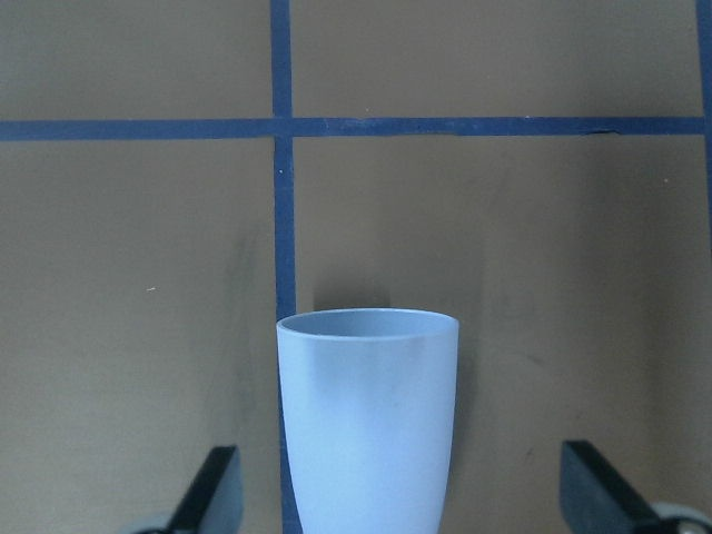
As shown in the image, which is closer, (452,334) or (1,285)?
(452,334)

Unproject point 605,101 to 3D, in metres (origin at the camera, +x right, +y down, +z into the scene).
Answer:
(0.134, -0.090, 0.278)

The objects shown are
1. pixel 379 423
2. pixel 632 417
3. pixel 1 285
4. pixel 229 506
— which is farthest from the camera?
pixel 632 417

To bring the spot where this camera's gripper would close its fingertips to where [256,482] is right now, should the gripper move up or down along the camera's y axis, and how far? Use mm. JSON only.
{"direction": "down", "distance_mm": 49}

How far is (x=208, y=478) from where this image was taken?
0.411ft

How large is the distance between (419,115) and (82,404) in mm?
223

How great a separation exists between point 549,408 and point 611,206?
4.44 inches

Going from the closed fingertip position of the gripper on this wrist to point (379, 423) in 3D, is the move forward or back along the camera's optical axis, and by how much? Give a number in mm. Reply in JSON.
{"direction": "forward", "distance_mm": 32}

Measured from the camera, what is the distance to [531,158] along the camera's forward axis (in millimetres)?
274

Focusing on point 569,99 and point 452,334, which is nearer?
point 452,334

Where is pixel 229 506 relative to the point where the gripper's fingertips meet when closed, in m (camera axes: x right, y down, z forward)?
(-0.045, 0.004, -0.026)

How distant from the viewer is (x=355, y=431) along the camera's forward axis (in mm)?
193

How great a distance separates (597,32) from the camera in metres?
0.279

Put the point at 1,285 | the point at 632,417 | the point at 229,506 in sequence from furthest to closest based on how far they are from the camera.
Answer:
the point at 632,417
the point at 1,285
the point at 229,506

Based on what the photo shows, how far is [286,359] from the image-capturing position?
206 millimetres

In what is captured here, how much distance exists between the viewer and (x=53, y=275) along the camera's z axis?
0.829 ft

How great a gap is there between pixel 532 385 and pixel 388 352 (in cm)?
11.9

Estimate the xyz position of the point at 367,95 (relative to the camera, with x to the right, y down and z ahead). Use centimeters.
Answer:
(0.5, -9.0, 26.8)

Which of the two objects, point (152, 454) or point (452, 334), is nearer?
point (452, 334)

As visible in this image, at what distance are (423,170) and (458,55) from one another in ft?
0.212

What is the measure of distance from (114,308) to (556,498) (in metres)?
0.246

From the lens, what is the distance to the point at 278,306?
26.1 cm

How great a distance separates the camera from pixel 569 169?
0.275 m

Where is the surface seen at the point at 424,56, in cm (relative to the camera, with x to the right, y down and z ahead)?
(3.5, -11.2, 27.1)

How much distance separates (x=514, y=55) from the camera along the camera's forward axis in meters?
0.275

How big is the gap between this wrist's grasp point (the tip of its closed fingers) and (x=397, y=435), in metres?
0.035

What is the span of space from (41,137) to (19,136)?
1.1 centimetres
